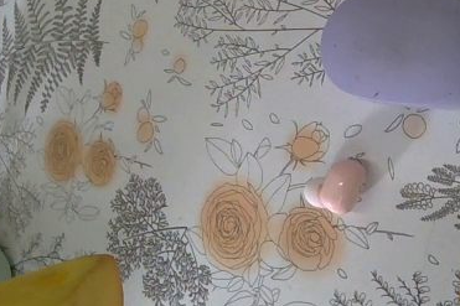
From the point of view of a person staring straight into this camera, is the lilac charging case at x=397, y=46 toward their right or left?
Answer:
left
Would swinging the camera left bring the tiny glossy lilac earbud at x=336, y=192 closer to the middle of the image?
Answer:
no
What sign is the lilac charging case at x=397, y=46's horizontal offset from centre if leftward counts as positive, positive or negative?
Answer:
negative
